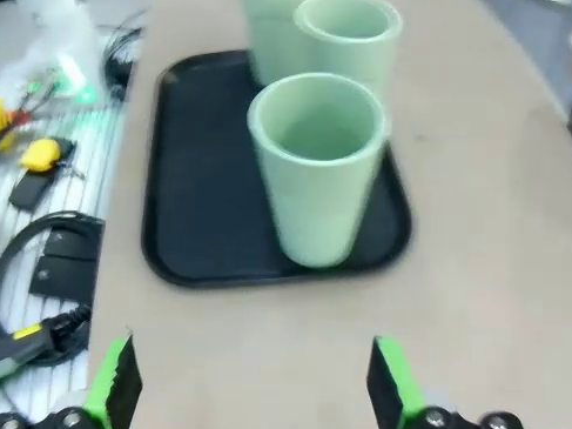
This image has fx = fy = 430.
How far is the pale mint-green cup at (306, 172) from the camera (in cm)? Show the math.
Actual size ≈ 8.5 cm
Endpoints: (264, 183), (383, 152)
Size in the image = √((383 - 264)² + (183 - 152)²) = 123 px
Distance = focal length · actual size / size in the image = 430 · 8.5 / 123 = 29.7 cm
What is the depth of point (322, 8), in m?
0.36
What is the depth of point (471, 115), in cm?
47.1
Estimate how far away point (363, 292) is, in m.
0.37
